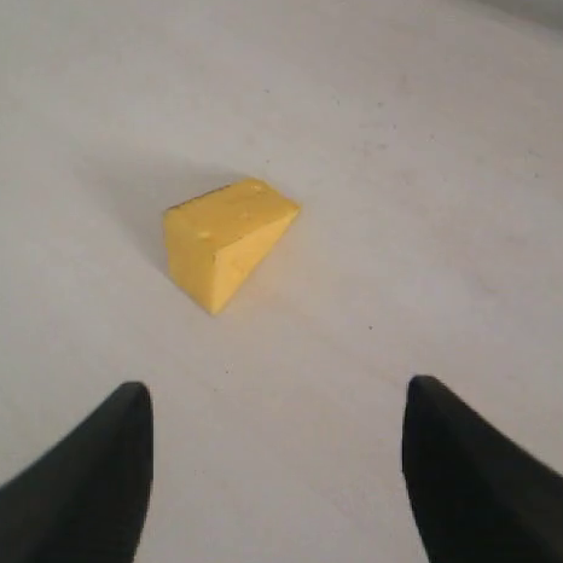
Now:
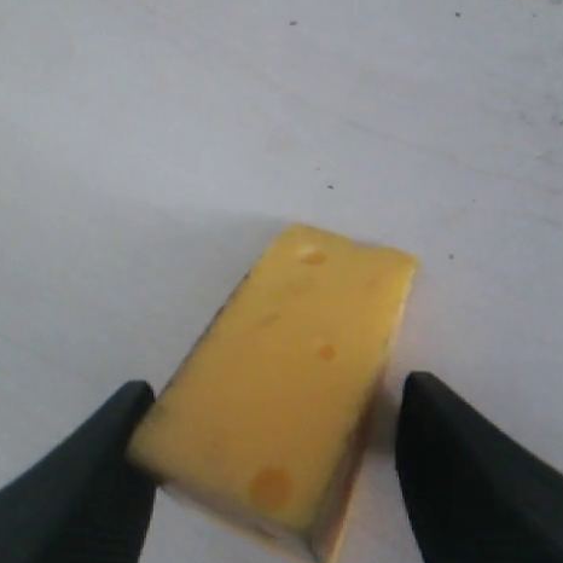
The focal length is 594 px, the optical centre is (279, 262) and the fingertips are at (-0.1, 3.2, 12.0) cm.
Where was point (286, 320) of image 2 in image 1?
[238, 204]
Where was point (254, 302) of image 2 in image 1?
[228, 194]
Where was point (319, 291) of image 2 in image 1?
[255, 201]
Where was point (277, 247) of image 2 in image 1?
[244, 182]
